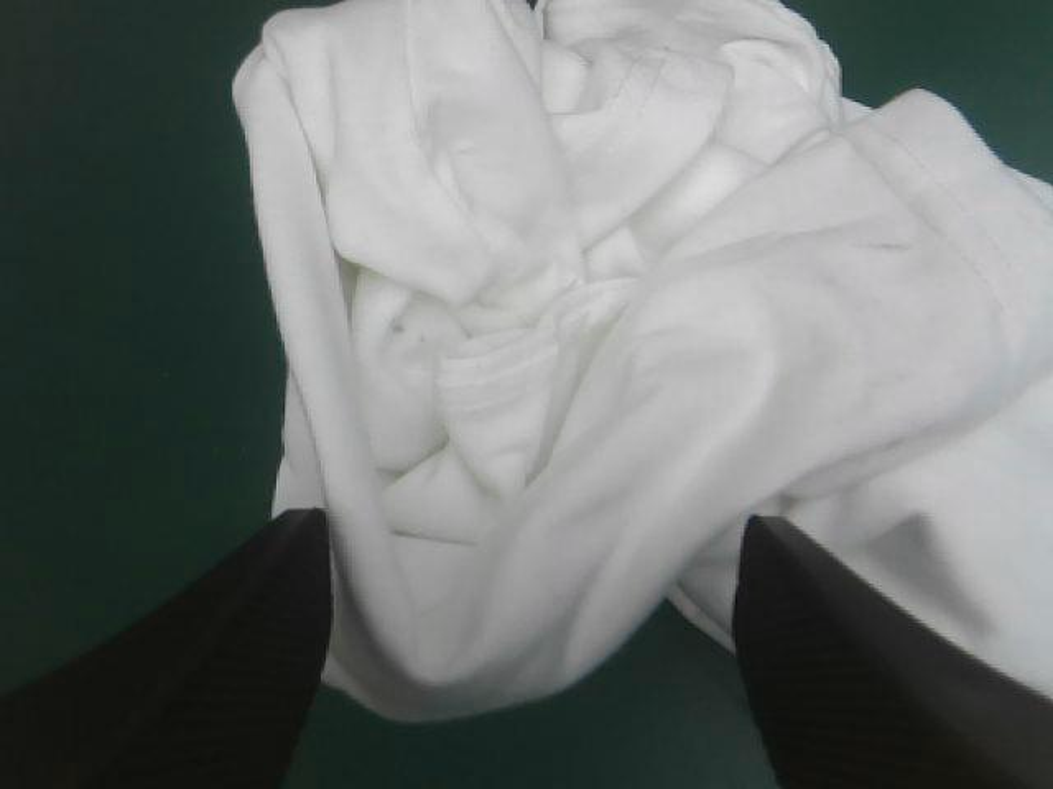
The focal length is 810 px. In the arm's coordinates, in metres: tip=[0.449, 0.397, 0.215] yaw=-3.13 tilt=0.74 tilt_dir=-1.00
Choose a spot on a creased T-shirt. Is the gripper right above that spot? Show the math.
Creased T-shirt: pixel (558, 311)
Where the gripper would land: (552, 569)
Gap right in the image: about -0.006 m
Gap up in the image: about 0.048 m
Image right, in the arm's axes = (cos(yaw), sin(yaw)) = (cos(-3.13), sin(-3.13)) = (-1.000, -0.012)
Image up, in the arm's axes = (-sin(yaw), cos(yaw)) = (0.012, -1.000)
Move = gap right * image right + gap up * image up = -0.006 * (-1.000, -0.012) + 0.048 * (0.012, -1.000) = (0.007, -0.048) m
New position = tip + move = (0.449, 0.397) + (0.007, -0.048) = (0.456, 0.349) m
Distance to move = sqrt(0.007^2 + (-0.048)^2) = 0.049 m
Lined up (within 0.02 m)? 0.049 >= 0.02, so no
